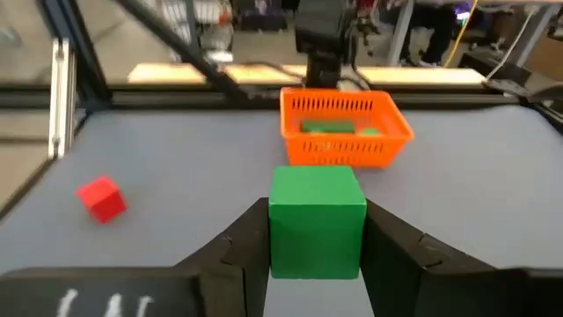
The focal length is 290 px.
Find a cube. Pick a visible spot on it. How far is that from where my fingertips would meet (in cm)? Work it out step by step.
Where the fingertips would meet: at (310, 208), depth: about 10.9 cm
Cube: at (100, 197), depth: about 26.8 cm
Ahead = object depth - fingertip depth = 26.8 - 10.9 = 15.9 cm
Right of the fingertips: about -18.4 cm
Down from the fingertips: about 1.8 cm
Distance = sqrt(ahead^2 + right^2 + down^2) = sqrt(15.9^2 + (-18.4)^2 + 1.8^2) = 24.4 cm
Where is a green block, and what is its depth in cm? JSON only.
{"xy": [318, 198], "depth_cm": 8.9}
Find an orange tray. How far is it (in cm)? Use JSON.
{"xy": [366, 108], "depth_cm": 40.4}
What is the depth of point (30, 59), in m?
2.520
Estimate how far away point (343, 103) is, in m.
0.402
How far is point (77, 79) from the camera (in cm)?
41.1
